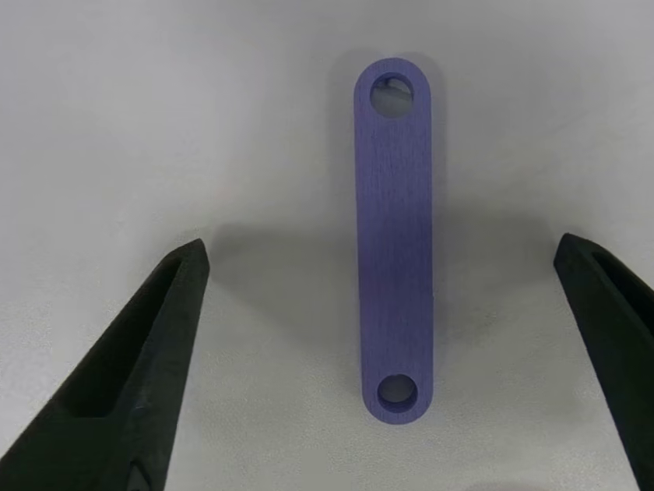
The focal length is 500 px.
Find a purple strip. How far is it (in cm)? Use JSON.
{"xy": [391, 139], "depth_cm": 11.7}
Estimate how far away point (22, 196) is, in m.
0.130
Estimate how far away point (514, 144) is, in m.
0.123
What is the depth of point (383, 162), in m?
0.118
